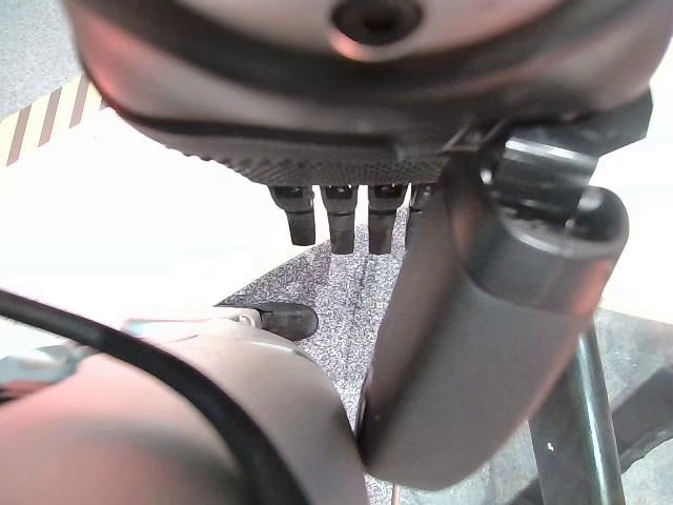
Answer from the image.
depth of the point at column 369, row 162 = 7.0 cm
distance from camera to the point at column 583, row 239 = 5.6 cm
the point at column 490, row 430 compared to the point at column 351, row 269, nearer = the point at column 490, row 430
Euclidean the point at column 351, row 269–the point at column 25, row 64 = 74.2 cm
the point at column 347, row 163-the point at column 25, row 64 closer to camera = the point at column 347, row 163
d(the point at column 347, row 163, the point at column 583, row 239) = 4.8 cm
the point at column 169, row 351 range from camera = 9.4 cm
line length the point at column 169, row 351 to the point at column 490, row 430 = 9.0 cm
